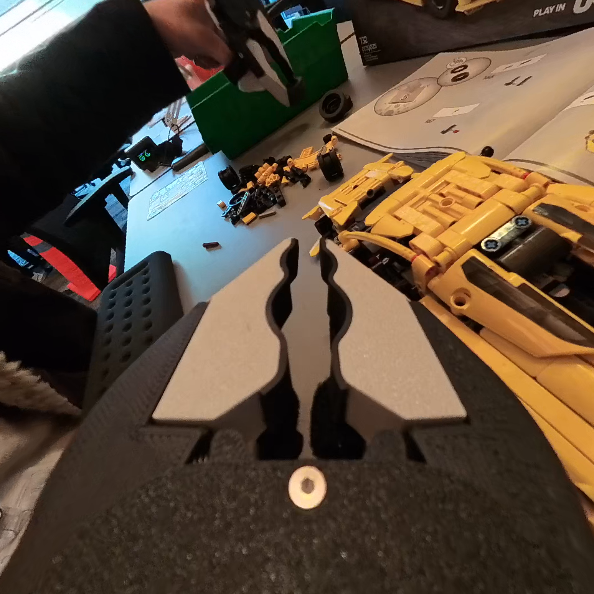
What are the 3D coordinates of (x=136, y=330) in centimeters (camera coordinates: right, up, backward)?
(-15.3, -2.9, -30.9)

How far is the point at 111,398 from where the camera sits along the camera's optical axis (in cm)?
7.2

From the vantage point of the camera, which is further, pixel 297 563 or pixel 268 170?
pixel 268 170

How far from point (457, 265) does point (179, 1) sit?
1.528ft

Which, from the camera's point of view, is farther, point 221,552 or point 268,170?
point 268,170

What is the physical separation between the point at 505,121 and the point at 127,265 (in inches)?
19.76

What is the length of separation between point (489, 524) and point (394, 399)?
25mm

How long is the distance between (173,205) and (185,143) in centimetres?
36.6

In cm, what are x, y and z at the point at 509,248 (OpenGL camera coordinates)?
(9.0, 2.1, -12.4)

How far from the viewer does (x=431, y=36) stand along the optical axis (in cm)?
40.0

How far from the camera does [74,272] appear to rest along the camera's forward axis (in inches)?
84.75

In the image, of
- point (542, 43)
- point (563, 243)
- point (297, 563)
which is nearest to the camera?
point (297, 563)

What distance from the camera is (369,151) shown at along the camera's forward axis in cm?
34.3

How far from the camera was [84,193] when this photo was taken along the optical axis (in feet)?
5.301

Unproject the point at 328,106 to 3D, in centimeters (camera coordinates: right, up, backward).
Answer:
(4.9, 29.1, -44.5)

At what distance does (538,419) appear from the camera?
3.93 inches

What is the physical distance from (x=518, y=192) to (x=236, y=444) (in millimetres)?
153

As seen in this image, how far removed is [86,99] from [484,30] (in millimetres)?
494

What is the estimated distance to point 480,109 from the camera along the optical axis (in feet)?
0.846

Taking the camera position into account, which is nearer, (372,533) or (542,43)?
(372,533)

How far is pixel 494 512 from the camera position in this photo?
1.89 inches

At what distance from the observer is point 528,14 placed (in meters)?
0.306

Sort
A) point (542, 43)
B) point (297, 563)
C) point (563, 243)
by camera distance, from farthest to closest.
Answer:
point (542, 43)
point (563, 243)
point (297, 563)
